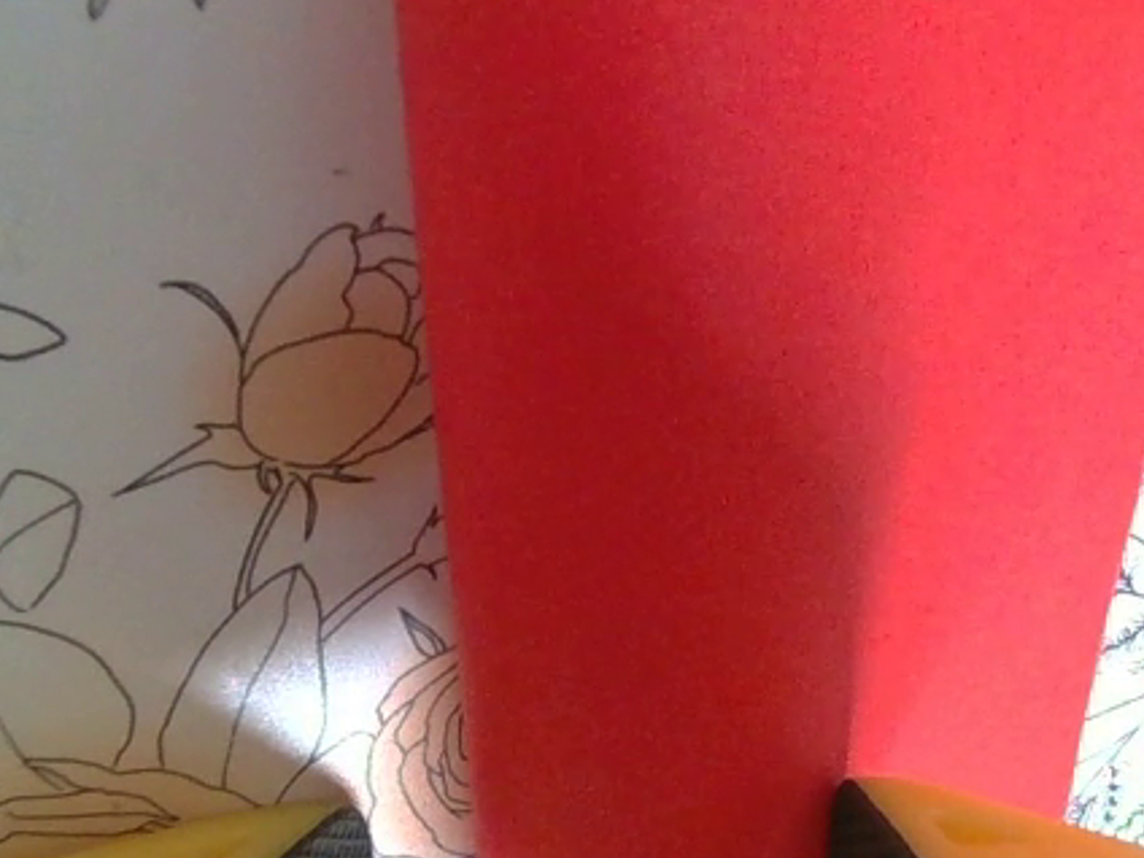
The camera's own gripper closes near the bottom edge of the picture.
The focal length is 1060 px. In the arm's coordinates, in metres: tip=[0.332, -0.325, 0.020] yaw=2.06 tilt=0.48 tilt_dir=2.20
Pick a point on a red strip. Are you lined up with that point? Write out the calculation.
Red strip: pixel (773, 333)
Going straight down, the gripper lands at: (581, 821)
Gap right in the image ≈ 0.016 m
Gap up in the image ≈ 0.043 m
Image right, in the arm's axes = (cos(yaw), sin(yaw)) = (cos(2.06), sin(2.06)) = (-0.470, 0.883)
Image up, in the arm's axes = (-sin(yaw), cos(yaw)) = (-0.883, -0.470)
Move = gap right × image right + gap up × image up = 0.016 × (-0.470, 0.883) + 0.043 × (-0.883, -0.470) = (-0.045, -0.006) m
Goal = tip + move = (0.332, -0.325) + (-0.045, -0.006) = (0.287, -0.331) m
Distance to move = √((-0.045)² + (-0.006)²) = 0.045 m
Lined up (within 0.02 m)? 0.045 ≥ 0.02, so no
